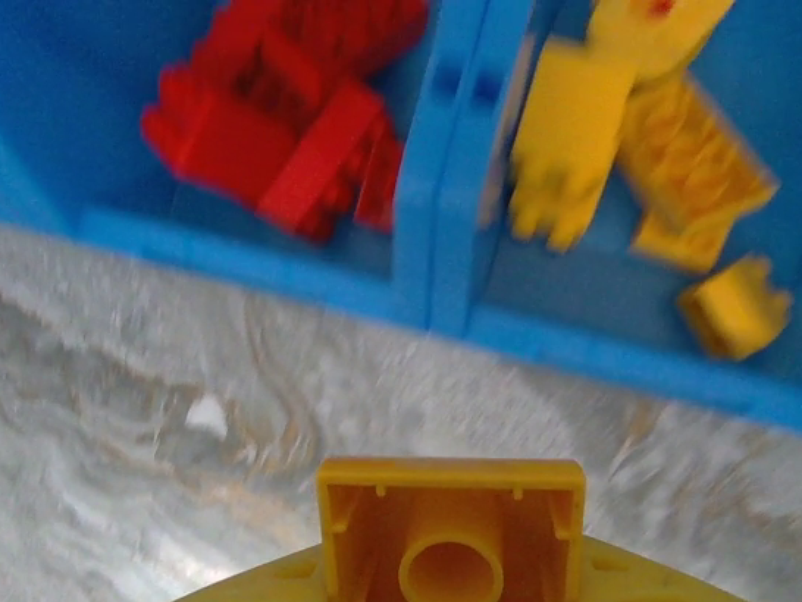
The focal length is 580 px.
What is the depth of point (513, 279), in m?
0.25
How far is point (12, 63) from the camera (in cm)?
17.9
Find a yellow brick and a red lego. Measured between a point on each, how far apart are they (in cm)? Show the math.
Yellow brick: pixel (733, 312), depth ~ 21.4 cm
Red lego: pixel (215, 140), depth ~ 20.7 cm
Gap in the image plane ~ 20.1 cm
Depth gap = 21.4 - 20.7 = 0.7 cm
Total distance = sqrt(gap in the image plane**2 + depth gap**2) = sqrt(20.1**2 + 0.7**2) = 20.1 cm
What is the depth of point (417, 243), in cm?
16.1
